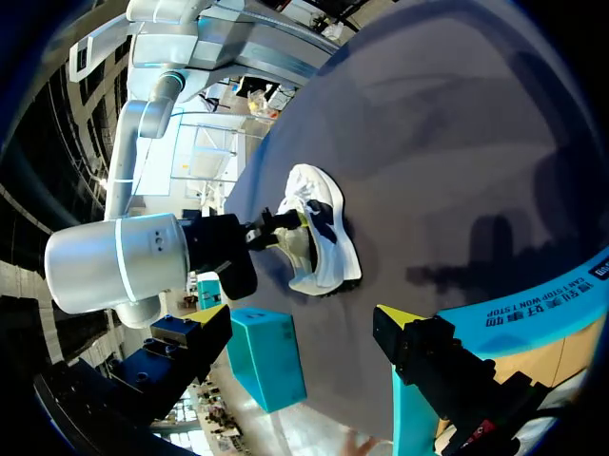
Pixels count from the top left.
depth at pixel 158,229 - 174 mm
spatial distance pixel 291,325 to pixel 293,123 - 595 mm
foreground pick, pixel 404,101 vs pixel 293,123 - Pixel 404,101
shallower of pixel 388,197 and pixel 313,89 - Pixel 388,197
